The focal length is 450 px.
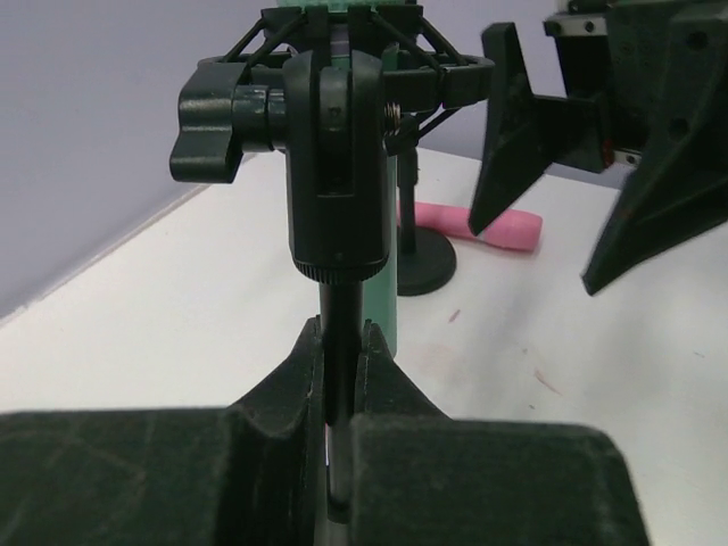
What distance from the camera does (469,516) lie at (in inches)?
1.14

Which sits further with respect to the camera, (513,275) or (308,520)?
(513,275)

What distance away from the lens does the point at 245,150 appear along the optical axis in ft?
0.305

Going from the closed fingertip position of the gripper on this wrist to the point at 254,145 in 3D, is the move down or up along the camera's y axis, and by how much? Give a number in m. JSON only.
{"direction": "up", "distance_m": 0.046}

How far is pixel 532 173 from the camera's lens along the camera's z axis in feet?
0.970

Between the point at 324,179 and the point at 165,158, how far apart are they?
650mm

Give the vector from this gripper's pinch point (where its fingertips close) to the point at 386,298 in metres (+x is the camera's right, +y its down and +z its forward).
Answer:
(0.015, -0.010, 0.051)

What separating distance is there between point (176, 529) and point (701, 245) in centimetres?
62.2

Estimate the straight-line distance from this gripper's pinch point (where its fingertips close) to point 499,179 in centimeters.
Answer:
18.2

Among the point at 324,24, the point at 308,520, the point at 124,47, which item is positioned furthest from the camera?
the point at 124,47

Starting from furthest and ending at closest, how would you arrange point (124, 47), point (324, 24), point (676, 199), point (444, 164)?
point (444, 164) > point (124, 47) > point (676, 199) > point (324, 24)

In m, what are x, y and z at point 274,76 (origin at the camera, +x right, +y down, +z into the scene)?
(-0.021, -0.046, 0.102)

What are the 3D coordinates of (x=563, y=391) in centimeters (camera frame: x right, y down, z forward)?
(17.1, 9.9, 38.6)

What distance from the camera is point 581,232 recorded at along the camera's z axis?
539 millimetres

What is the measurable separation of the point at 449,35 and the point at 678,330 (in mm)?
484

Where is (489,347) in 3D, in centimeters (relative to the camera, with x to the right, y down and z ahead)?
(11.8, 6.6, 42.7)

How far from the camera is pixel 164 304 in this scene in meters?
0.510

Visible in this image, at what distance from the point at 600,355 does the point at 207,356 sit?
379 millimetres

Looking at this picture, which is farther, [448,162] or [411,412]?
[448,162]

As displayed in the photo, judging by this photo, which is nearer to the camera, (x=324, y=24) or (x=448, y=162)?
(x=324, y=24)

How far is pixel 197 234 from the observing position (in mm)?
603

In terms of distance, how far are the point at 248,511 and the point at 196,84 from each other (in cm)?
8.3

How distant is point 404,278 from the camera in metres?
0.489

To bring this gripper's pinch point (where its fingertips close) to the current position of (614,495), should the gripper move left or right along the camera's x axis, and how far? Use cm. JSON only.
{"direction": "right", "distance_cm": 2.3}

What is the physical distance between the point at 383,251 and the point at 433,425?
6.1 cm

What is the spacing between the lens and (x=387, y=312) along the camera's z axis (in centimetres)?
20.5

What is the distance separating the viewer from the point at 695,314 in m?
0.434
